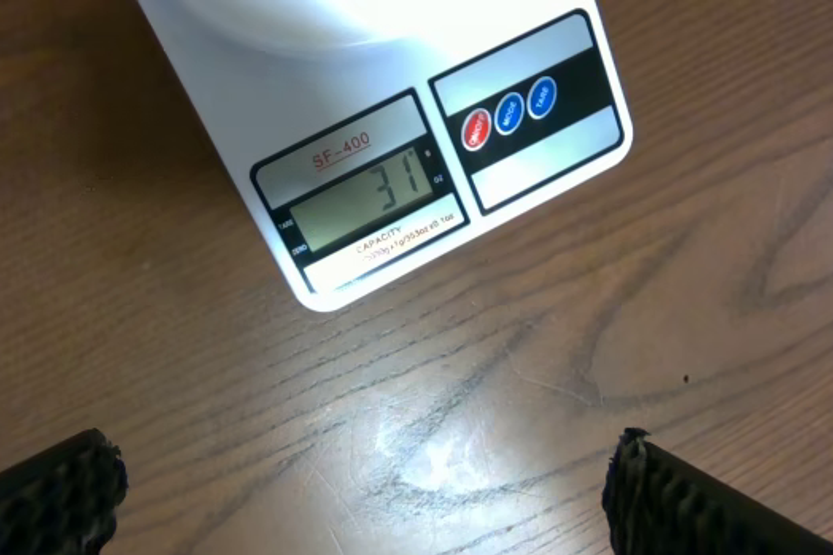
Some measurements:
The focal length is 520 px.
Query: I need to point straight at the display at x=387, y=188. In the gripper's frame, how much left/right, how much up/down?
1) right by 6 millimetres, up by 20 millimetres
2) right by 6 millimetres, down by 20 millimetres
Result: 1
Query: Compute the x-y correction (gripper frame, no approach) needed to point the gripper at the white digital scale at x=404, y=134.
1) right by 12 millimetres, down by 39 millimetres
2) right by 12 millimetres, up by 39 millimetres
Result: 2
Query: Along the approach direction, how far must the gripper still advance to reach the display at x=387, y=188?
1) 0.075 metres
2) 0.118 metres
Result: 2
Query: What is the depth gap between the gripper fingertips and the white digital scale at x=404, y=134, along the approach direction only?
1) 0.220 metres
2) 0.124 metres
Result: 2
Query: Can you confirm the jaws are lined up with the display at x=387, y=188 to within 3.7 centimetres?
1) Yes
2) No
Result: 1
